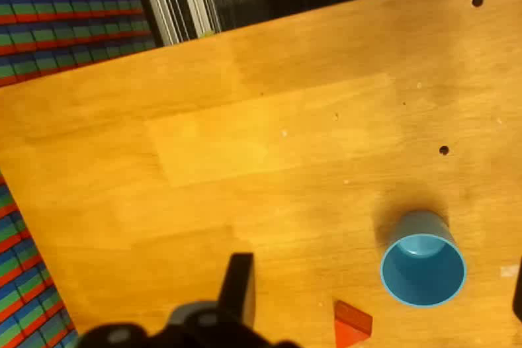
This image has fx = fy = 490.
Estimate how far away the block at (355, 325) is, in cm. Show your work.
Actual size: about 4.5 cm
Edge pixels: (334, 325), (372, 325)
Size in the image = 372 - 334 = 38 px
Distance from the camera = focal length * actual size / size in the image = 490 * 4.5 / 38 = 58.0 cm
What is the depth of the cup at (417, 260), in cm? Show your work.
Actual size: about 9.2 cm
Edge pixels: (398, 222), (440, 303)
Size in the image = sqrt((440 - 398)^2 + (303 - 222)^2) = 91 px
Distance from the camera = focal length * actual size / size in the image = 490 * 9.2 / 91 = 49.5 cm
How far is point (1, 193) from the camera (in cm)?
67.5
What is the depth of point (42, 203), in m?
0.615
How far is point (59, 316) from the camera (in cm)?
75.3
